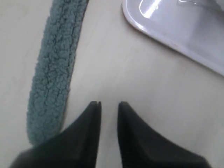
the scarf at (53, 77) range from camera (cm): 17.9
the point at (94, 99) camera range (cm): 18.9
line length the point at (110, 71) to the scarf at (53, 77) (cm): 6.1
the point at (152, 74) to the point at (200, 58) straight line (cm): 5.3
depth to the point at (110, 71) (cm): 19.1
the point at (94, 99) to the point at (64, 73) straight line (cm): 4.2
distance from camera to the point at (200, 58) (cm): 18.5
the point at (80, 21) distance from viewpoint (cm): 18.9
